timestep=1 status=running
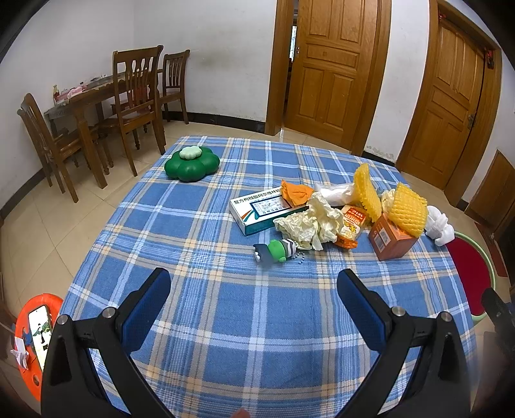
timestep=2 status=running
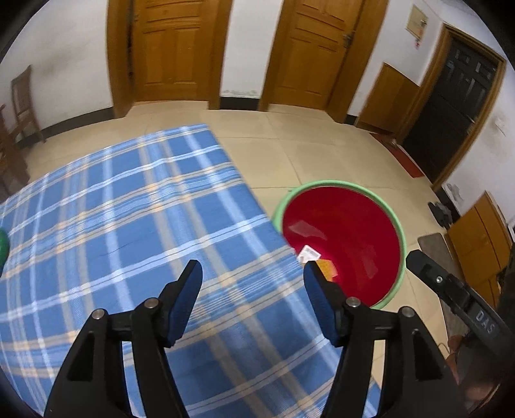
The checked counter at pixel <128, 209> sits 21.4 cm from the camera.
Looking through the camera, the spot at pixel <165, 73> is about 137.0 cm away.
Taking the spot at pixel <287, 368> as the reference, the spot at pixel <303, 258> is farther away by 34.9 cm.
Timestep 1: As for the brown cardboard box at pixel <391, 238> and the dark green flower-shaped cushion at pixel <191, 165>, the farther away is the dark green flower-shaped cushion.
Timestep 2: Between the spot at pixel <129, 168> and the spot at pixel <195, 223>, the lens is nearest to the spot at pixel <195, 223>.
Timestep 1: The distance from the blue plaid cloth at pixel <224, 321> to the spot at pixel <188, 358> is 5.1 cm.
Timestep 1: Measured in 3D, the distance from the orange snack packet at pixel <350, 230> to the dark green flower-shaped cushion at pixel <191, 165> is 25.2 cm.
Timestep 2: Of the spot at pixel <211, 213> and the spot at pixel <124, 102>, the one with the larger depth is the spot at pixel <124, 102>.
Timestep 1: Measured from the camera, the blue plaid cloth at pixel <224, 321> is 16.1 cm away.
